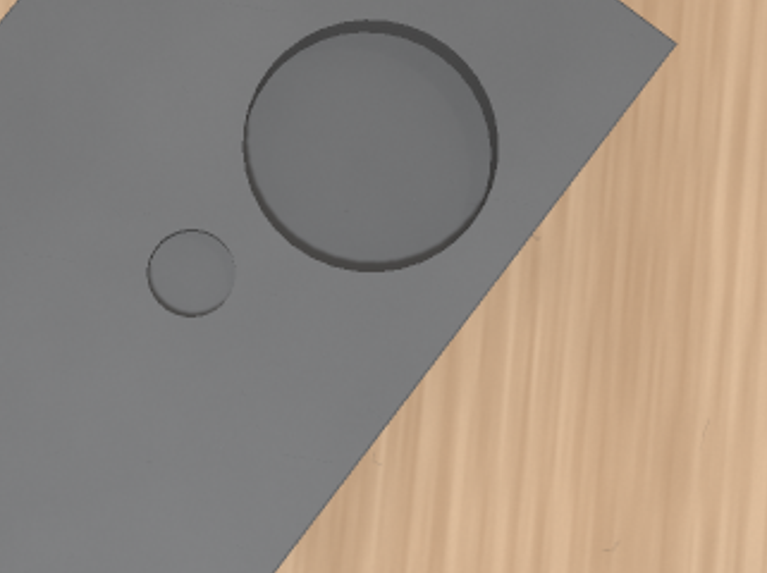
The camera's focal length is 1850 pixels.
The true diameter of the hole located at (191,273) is 1.6 cm.
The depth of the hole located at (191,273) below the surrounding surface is 0.4 cm.
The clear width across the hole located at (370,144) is 4.7 cm.
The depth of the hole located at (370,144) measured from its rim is 1.1 cm.
